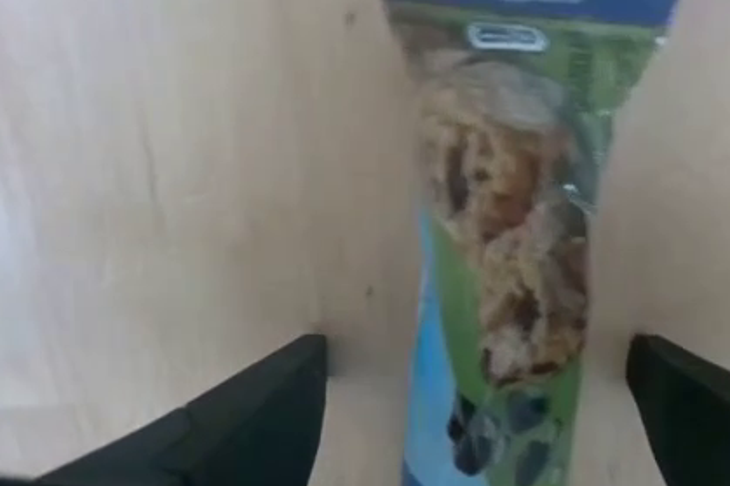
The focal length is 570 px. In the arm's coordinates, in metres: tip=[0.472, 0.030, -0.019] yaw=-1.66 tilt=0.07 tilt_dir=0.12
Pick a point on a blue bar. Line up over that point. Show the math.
Blue bar: pixel (511, 290)
Where the gripper would land: (484, 366)
Offset right in the picture ~ 0.002 m
Offset up in the picture ~ 0.023 m
Picture right, in the arm's axes = (cos(yaw), sin(yaw)) = (cos(-1.66), sin(-1.66)) = (-0.089, -0.996)
Picture up, in the arm's axes = (-sin(yaw), cos(yaw)) = (0.996, -0.089)
Move = offset right * picture right + offset up * picture up = 0.002 * (-0.089, -0.996) + 0.023 * (0.996, -0.089) = (0.023, -0.004) m
Target = tip + move = (0.472, 0.030) + (0.023, -0.004) = (0.495, 0.026) m
Distance to move = sqrt(0.023**2 + (-0.004)**2) = 0.023 m
Lined up before moving (within 0.02 m)? 0.023 >= 0.02, so no
